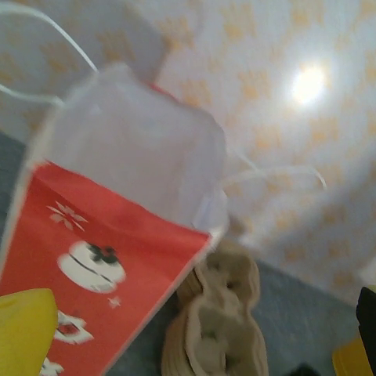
Along the gripper's pointing direction, how far is the fingertip plane from the brown cardboard cup carrier near x=217, y=330?
a) 99mm b) 198mm
=> b
Is the gripper's aim off the bag near x=104, y=236 by no more than 40mm?
a) No b) Yes
=> a
From the camera, how far is the bag near x=104, y=236?
a) 183mm b) 51mm c) 96mm d) 347mm
=> a
Move the jaws to point at the brown cardboard cup carrier near x=217, y=330: how far each way?
a) 16mm right, 253mm down b) 16mm right, 253mm up
=> a
